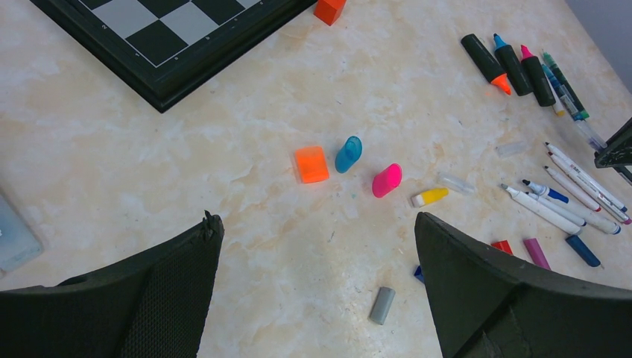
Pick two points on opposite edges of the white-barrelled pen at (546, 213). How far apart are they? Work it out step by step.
Physical size ≈ 10.8 cm
Endpoints: (501, 185), (578, 233)
Size in the image = √((578 - 501)² + (233 - 185)²) = 91 px
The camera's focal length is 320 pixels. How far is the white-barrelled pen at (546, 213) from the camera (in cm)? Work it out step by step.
Depth = focal length × physical size / size in the image = 320 × 10.8 / 91 = 38.0 cm
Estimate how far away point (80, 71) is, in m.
0.28
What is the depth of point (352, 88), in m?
0.36
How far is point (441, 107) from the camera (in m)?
0.39
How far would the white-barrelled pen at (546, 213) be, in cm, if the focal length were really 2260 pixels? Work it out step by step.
Depth = focal length × physical size / size in the image = 2260 × 10.8 / 91 = 268.2 cm
